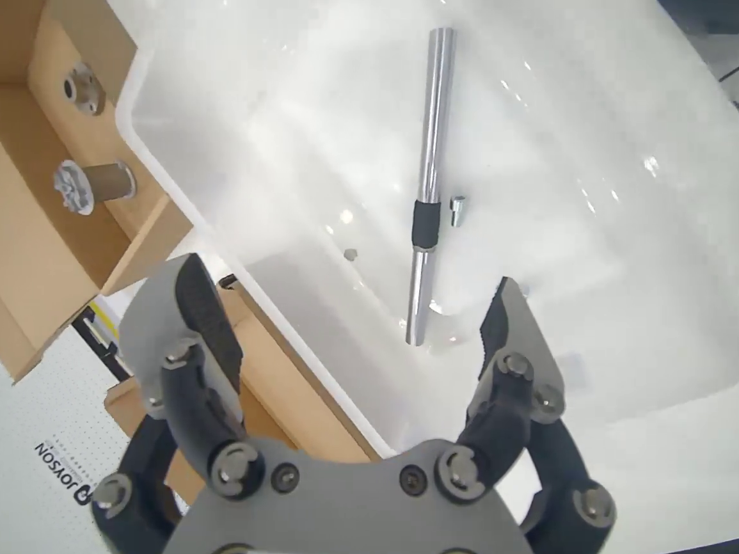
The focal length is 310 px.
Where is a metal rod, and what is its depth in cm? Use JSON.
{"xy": [443, 38], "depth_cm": 16.7}
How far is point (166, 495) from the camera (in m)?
0.074
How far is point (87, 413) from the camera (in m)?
1.733
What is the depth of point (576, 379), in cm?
21.7
